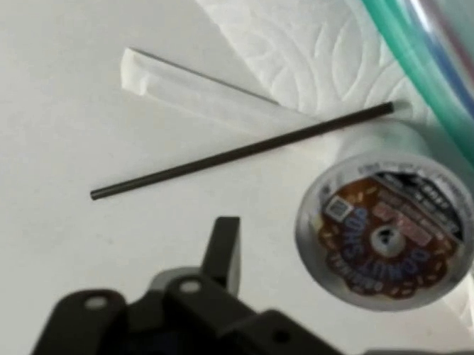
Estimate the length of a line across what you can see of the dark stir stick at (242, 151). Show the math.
Real span ≈ 12.3 cm
Opposite edges: (91, 197), (404, 103)
Apparent span = √((404 - 91)² + (197 - 103)²) = 327 px
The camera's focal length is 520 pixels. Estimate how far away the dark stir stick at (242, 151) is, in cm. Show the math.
Distance = focal length · real span / apparent span = 520 · 12.3 / 327 = 19.6 cm
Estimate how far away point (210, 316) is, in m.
0.10
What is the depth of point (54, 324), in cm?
10.0
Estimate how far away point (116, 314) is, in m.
0.10
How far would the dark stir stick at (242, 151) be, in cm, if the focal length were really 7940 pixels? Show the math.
Distance = focal length · real span / apparent span = 7940 · 12.3 / 327 = 298.7 cm
